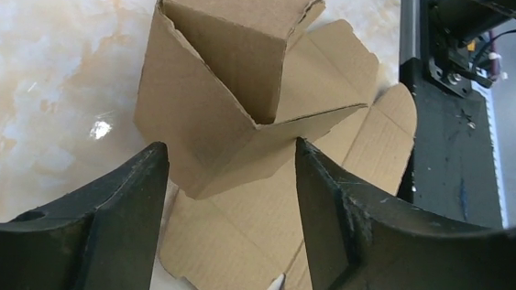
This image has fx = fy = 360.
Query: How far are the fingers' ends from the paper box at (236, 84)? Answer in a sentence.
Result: I'd put it at 0.042 meters.
